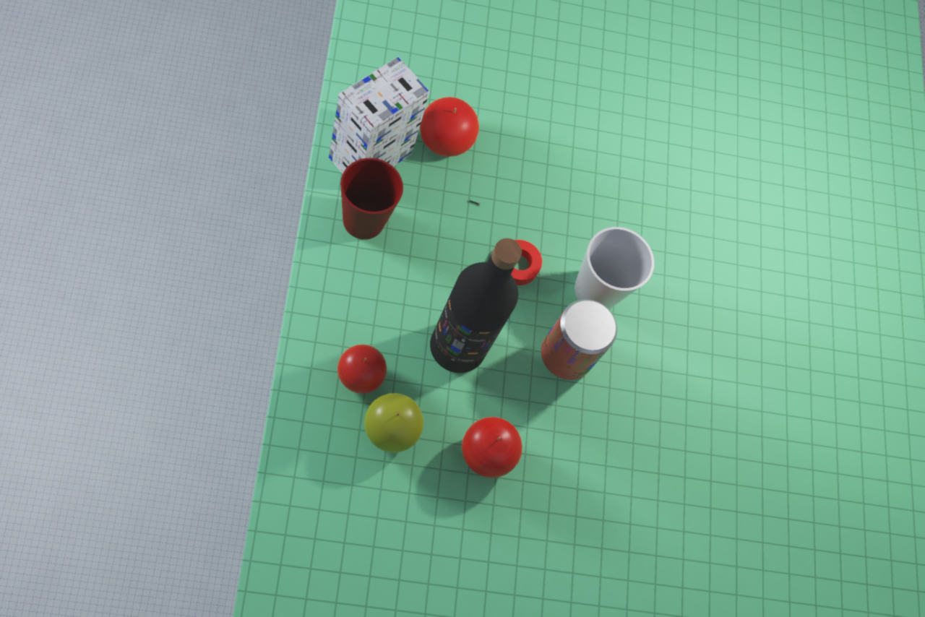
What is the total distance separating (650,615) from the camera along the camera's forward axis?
145.2cm

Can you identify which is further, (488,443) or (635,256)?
(635,256)

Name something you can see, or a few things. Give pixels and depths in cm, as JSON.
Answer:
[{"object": "cup", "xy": [613, 266], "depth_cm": 159.8}]

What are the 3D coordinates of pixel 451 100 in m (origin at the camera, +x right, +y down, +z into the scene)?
(-0.015, -0.284, 1.596)

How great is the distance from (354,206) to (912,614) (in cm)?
89.2

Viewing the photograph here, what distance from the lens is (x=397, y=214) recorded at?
159.6 cm

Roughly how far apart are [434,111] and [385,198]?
0.14m

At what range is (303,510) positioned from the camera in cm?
142.2

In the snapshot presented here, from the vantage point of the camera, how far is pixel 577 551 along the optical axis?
146.6 cm

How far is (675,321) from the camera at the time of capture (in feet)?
5.29

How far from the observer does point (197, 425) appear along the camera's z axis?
237.8 cm

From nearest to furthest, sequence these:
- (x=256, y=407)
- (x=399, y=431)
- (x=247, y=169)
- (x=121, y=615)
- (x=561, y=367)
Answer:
(x=399, y=431) → (x=561, y=367) → (x=121, y=615) → (x=256, y=407) → (x=247, y=169)

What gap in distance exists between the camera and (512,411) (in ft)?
4.99

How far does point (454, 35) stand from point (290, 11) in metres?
1.18

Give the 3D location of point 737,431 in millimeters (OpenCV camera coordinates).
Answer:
(369, 165, 1568)

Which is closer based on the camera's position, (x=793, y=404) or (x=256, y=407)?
(x=793, y=404)

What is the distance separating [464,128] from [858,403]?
663 mm

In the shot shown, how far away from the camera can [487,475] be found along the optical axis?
56.69 inches
